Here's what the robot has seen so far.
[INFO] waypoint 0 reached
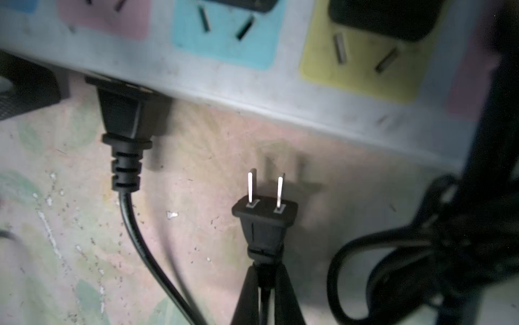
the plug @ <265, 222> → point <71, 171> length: 0.120 metres
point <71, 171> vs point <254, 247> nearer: point <254, 247>
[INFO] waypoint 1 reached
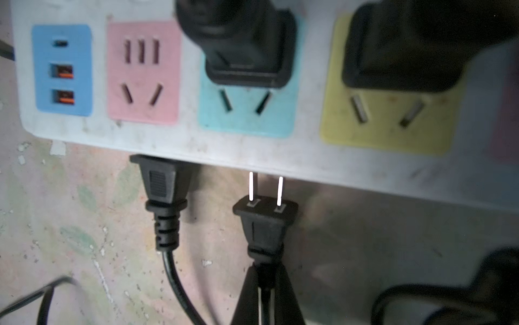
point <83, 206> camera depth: 0.127 metres
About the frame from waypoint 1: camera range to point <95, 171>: 0.121 metres
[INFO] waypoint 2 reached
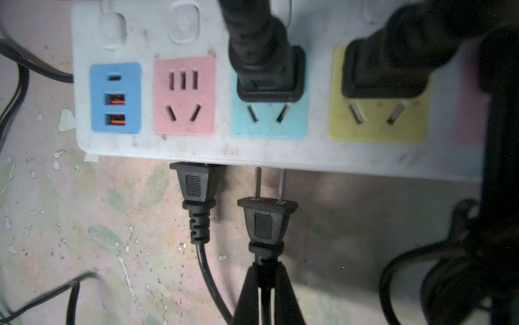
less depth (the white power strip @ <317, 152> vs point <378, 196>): the white power strip @ <317, 152>
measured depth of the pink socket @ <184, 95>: 0.084 metres
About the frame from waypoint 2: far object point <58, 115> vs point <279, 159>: point <58, 115>
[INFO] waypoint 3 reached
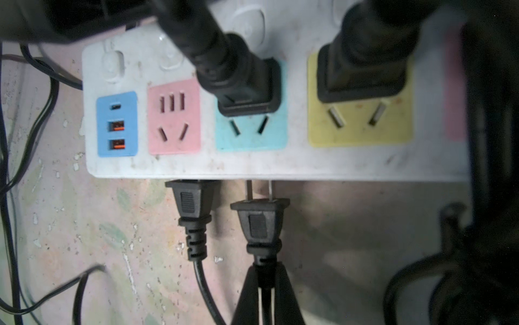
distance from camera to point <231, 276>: 0.117 metres
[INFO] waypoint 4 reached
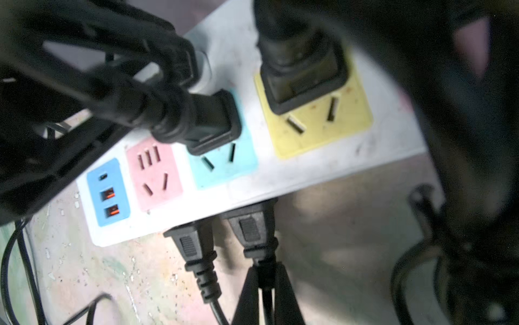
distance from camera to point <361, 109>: 0.061 metres
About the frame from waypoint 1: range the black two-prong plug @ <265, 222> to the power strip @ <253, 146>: 0.031 metres
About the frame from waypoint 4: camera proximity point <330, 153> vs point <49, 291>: point <330, 153>
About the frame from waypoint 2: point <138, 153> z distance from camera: 0.093 metres
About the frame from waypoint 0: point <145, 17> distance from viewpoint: 0.064 metres
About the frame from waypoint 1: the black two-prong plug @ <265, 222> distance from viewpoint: 0.077 metres
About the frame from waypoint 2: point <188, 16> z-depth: 0.082 metres
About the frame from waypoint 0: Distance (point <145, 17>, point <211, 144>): 0.050 metres
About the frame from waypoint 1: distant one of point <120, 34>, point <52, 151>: point <52, 151>
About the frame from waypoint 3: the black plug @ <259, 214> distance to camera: 0.087 metres
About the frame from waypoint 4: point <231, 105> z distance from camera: 0.076 metres
